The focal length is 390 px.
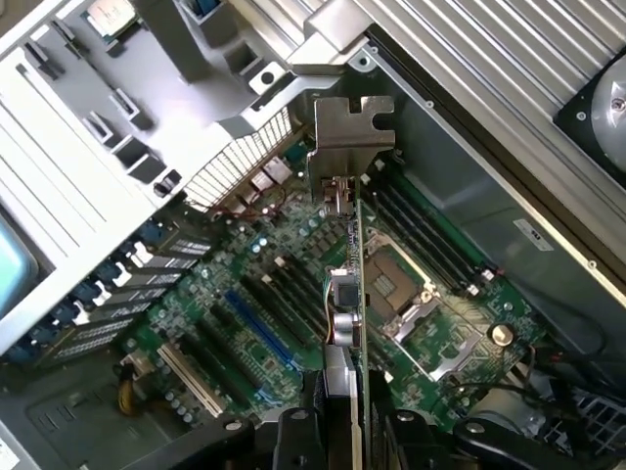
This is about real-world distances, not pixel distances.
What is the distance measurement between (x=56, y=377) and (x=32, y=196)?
9.02 inches

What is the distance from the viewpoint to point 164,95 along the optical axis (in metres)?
0.419

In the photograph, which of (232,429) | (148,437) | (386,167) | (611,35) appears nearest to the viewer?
(232,429)

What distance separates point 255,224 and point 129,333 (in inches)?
6.59

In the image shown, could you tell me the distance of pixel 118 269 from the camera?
271 millimetres

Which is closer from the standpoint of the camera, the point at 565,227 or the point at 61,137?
the point at 565,227

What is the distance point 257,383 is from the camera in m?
0.371

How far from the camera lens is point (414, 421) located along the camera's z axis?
95 mm

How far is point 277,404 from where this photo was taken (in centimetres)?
37.0

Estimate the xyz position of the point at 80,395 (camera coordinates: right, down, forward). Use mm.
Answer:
(-184, 123, 302)

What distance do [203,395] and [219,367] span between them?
0.093ft

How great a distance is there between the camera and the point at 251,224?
387 millimetres

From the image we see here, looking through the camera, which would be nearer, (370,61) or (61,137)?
(370,61)

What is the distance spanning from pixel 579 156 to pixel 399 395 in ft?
1.030

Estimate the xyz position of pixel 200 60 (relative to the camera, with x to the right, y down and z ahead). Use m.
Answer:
(-0.117, -0.188, 0.401)

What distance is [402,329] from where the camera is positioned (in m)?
0.365

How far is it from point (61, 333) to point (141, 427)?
114mm

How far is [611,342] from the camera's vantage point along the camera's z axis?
0.284 m

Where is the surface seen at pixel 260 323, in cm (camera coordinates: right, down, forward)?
(-5.0, 8.2, 37.4)

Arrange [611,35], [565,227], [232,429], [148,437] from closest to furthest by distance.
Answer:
[232,429], [565,227], [148,437], [611,35]

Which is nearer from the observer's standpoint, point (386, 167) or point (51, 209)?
point (386, 167)

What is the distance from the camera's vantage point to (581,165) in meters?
0.405

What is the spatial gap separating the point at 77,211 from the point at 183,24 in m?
0.229
